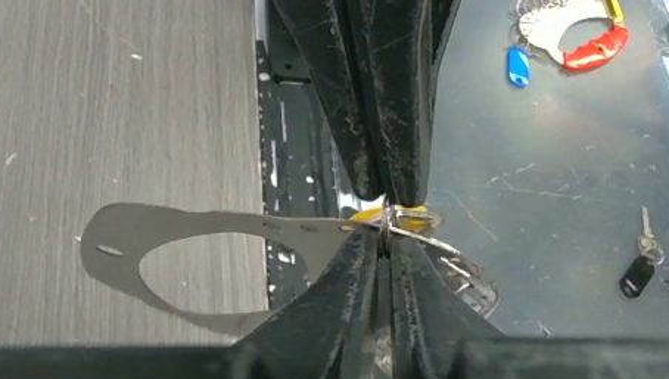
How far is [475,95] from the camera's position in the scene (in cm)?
59.9

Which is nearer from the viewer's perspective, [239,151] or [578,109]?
[239,151]

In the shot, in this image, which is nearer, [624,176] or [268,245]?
[268,245]

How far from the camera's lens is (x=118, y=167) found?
483mm

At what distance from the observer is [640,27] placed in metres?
0.710

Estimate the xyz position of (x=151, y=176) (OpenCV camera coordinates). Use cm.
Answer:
(-13.5, -1.0, 48.6)

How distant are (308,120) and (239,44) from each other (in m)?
0.092

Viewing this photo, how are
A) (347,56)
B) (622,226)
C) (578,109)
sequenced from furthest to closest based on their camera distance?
(578,109) → (622,226) → (347,56)

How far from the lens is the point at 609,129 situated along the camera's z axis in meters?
0.627

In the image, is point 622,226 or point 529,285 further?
point 622,226

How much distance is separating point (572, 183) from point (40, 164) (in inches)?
17.59

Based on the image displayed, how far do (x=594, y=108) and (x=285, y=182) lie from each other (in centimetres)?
33.9

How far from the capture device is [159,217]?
47.5 centimetres

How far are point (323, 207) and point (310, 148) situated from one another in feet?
0.175

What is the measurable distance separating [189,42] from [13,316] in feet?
0.825

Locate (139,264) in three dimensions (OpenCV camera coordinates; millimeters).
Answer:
(-134, 52, 457)

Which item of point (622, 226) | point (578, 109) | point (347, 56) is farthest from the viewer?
point (578, 109)

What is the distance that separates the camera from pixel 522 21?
65.5cm

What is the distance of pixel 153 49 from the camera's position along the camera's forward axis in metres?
0.535

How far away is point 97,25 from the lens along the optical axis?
530 mm

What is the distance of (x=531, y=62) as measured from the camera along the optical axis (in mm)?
639

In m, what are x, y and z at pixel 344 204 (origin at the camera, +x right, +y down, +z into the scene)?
(0.009, 0.011, 0.515)

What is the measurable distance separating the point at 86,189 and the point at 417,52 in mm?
414
